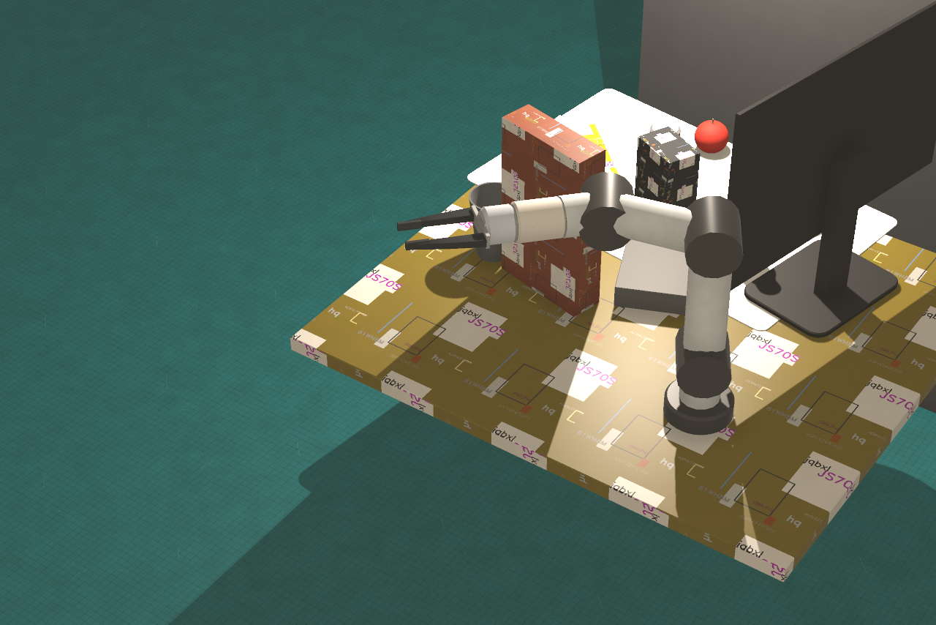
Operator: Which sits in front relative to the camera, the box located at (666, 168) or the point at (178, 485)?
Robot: The box located at (666, 168)
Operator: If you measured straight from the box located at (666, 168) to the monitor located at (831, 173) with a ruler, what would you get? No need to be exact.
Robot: 0.3m
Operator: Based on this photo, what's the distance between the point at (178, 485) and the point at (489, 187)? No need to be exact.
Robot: 0.9m
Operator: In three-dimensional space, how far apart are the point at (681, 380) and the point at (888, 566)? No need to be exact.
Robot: 0.9m
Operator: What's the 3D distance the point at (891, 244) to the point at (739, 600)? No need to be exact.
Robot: 0.7m
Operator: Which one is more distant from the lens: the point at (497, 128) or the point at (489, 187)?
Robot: The point at (497, 128)
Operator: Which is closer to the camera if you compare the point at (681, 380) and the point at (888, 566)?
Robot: The point at (681, 380)
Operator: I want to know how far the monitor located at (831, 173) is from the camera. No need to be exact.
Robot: 2.9m
